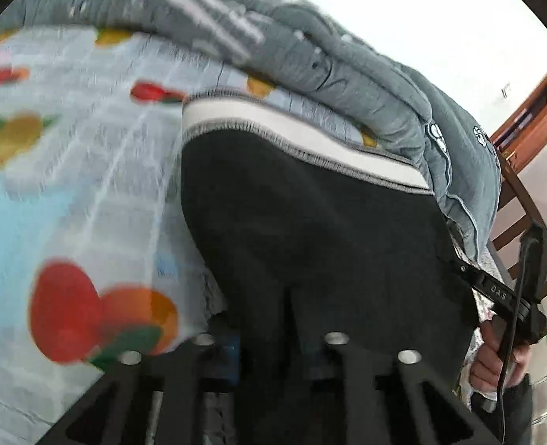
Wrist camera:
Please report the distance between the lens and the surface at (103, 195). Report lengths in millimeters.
Approx. 125 millimeters
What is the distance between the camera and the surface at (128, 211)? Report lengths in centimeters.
Approx. 12.9 centimeters
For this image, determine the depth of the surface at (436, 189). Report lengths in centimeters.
Approx. 49.3 centimeters
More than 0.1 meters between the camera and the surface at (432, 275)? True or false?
True
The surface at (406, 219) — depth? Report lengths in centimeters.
Approx. 20.6 centimeters
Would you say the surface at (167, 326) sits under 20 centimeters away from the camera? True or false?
True
